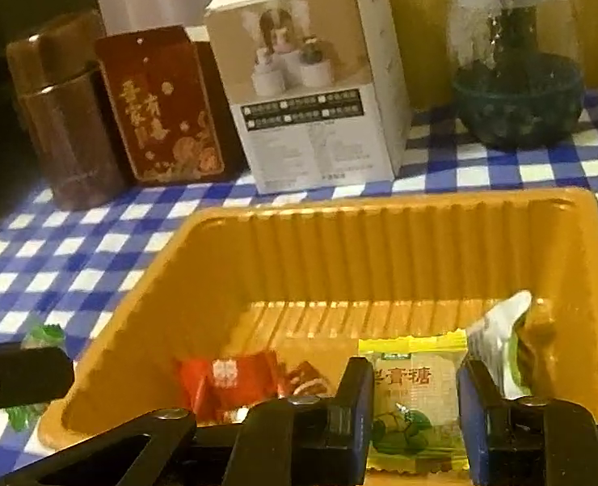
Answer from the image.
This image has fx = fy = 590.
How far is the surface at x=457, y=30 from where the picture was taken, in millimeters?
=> 486 millimeters
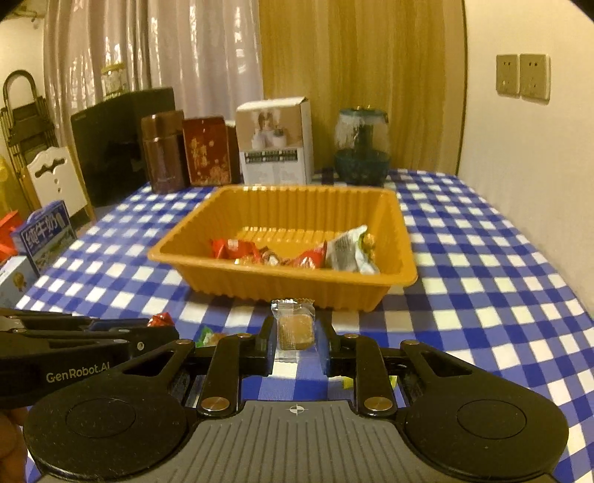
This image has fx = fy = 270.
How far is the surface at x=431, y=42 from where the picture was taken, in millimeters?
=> 454 millimeters
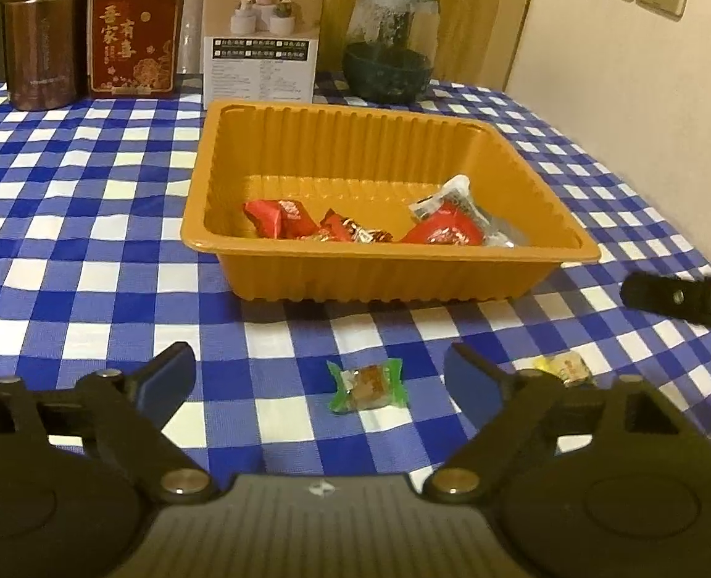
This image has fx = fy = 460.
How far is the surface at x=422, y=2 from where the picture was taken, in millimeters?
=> 492 millimeters
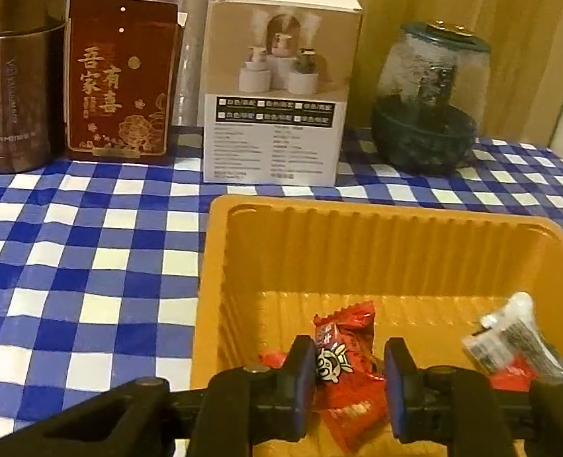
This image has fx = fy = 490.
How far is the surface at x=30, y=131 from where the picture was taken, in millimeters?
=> 434 millimeters
